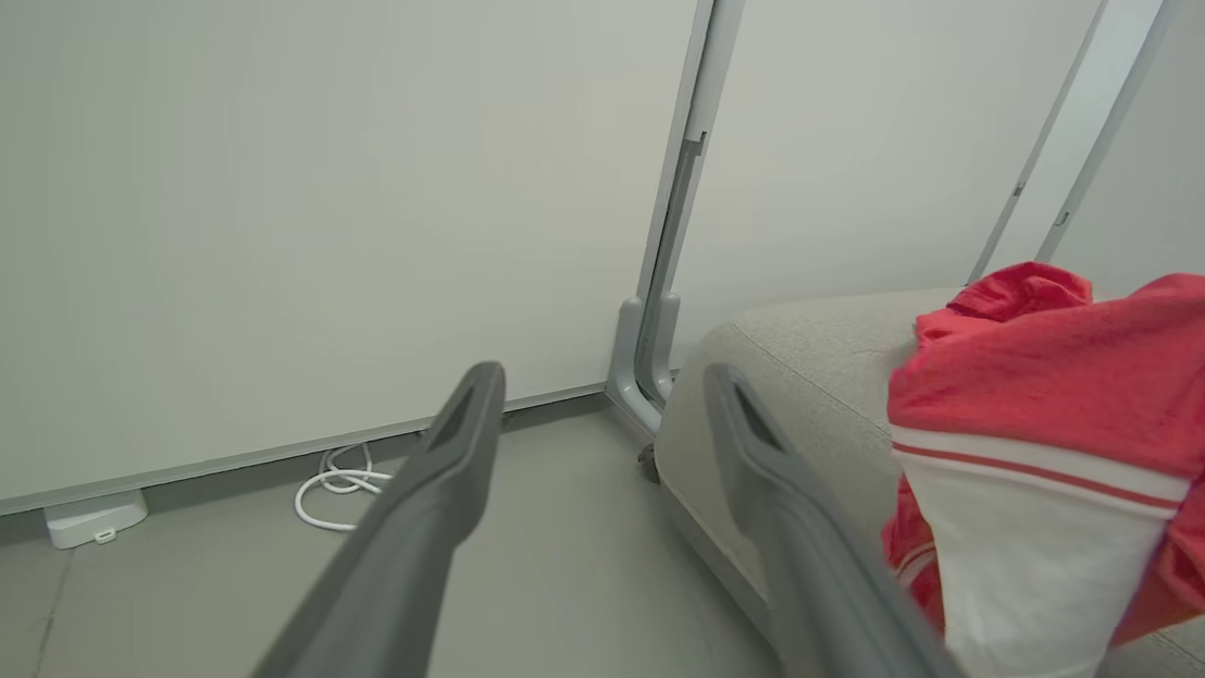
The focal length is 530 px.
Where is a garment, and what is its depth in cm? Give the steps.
Position in the image: (1103, 420)
Edge pixels: (1094, 671), (1110, 301)
Size in pixels = √((1110 − 1094)² + (671 − 301)²) = 370 px
Actual size ≈ 14.5 cm
Depth = focal length × actual size / size in pixels = 530 × 14.5 / 370 = 20.8 cm
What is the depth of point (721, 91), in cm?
75.6
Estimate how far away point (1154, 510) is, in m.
0.181
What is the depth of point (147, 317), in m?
0.521
